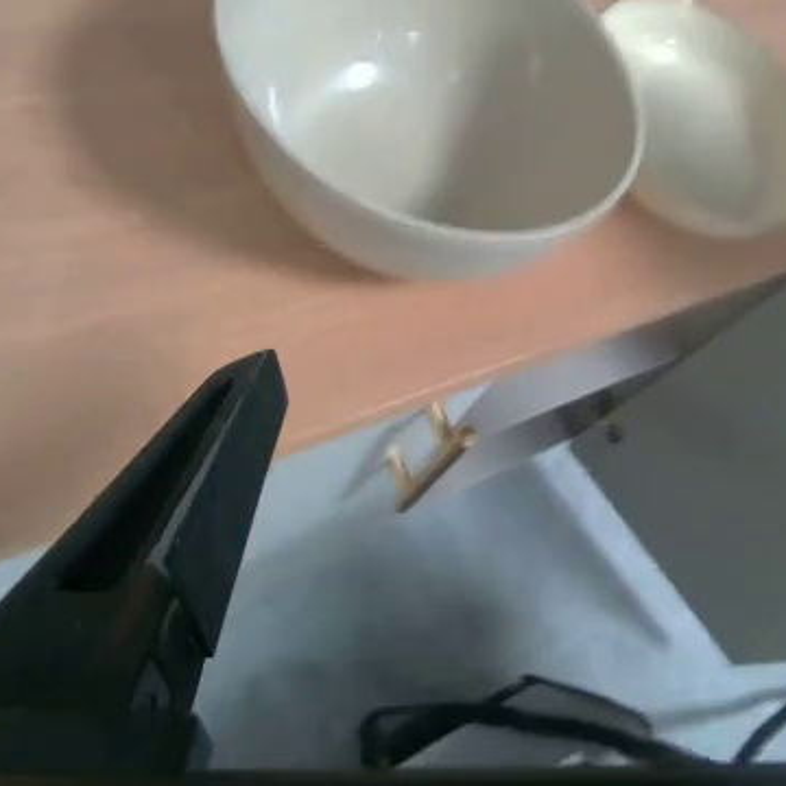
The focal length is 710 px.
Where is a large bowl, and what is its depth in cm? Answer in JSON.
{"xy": [444, 116], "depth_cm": 28.3}
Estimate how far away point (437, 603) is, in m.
0.990
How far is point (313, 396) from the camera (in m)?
0.223
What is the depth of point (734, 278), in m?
0.318
